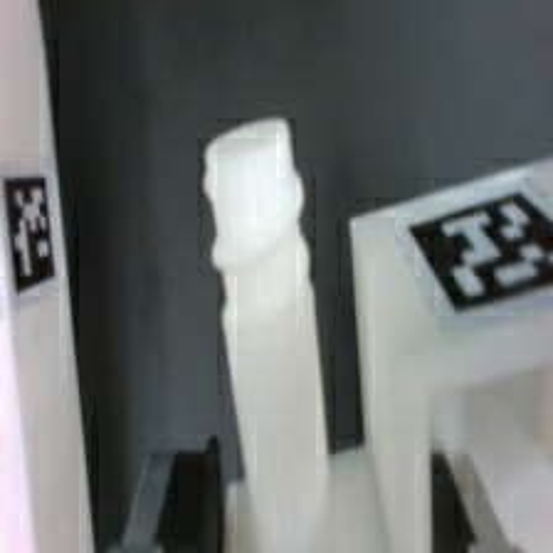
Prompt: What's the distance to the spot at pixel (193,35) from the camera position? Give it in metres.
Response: It's about 0.138 m away.

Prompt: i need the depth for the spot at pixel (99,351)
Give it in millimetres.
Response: 147 mm or so.

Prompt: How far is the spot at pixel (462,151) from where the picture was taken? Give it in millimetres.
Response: The spot at pixel (462,151) sits about 135 mm away.

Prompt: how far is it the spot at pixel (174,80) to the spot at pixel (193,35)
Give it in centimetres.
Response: I get 1.1 cm.

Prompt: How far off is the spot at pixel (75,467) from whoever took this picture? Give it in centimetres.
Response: Looks like 14.3 cm.

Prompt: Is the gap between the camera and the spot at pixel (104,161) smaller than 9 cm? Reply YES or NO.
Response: NO

